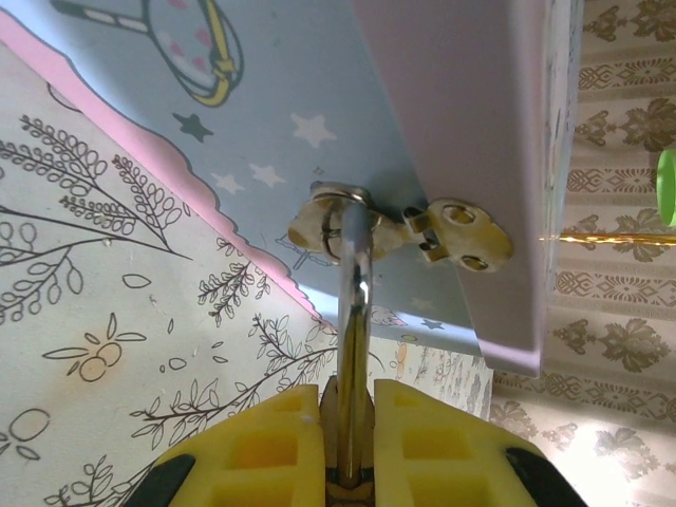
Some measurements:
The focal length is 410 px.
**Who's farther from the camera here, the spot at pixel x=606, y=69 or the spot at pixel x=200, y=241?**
The spot at pixel x=606, y=69.

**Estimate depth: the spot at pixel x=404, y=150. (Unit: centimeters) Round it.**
5cm.

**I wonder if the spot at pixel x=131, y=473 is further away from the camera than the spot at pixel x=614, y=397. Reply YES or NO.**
NO.

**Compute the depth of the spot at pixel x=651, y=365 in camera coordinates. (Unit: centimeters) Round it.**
51cm.

